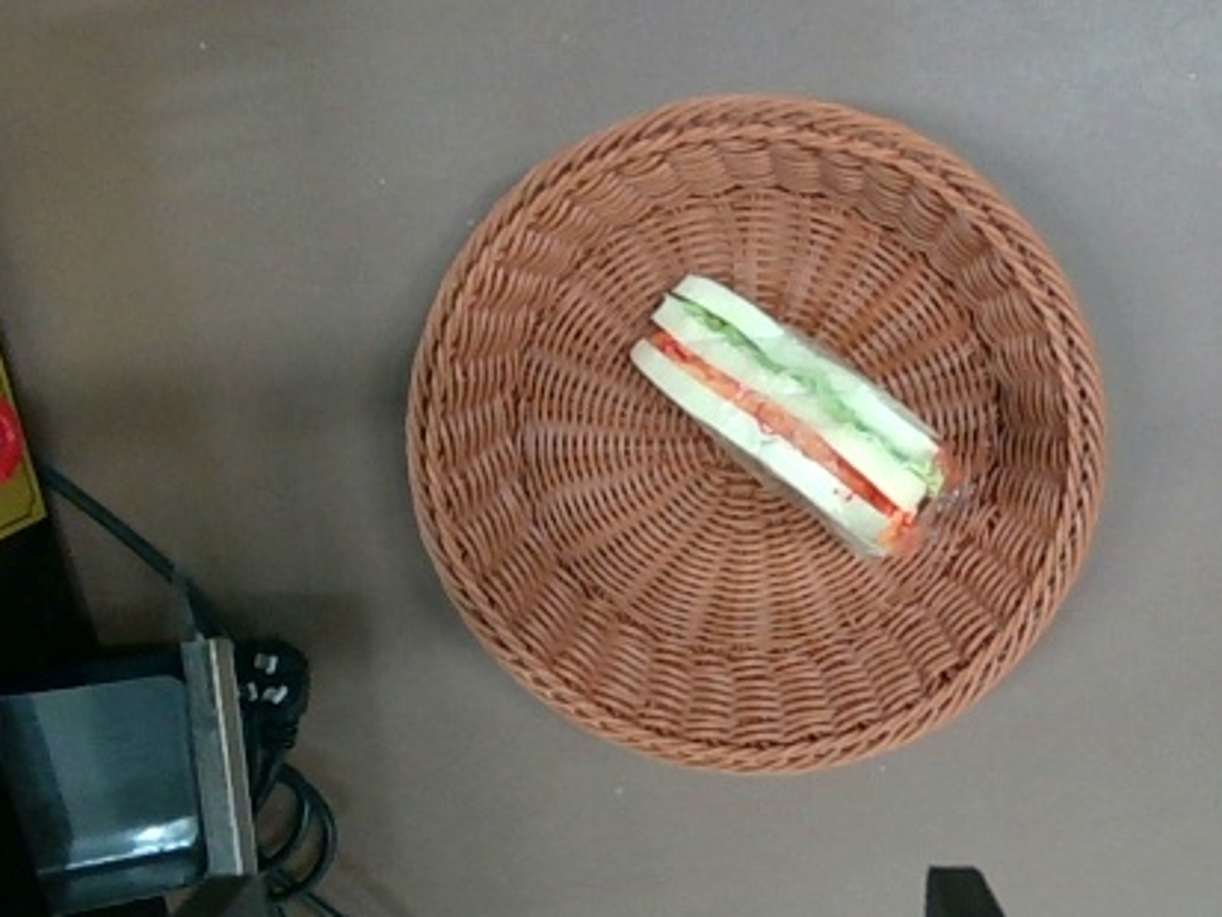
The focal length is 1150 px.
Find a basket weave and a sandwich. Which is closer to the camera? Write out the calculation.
Basket weave: at (679, 610), depth ≈ 54.8 cm
Sandwich: at (785, 406), depth ≈ 44.0 cm
Depths: 44.0 < 54.8
Closer to the camera: sandwich
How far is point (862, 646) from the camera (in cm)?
54.1
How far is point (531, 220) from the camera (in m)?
0.464
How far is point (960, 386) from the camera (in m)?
0.514
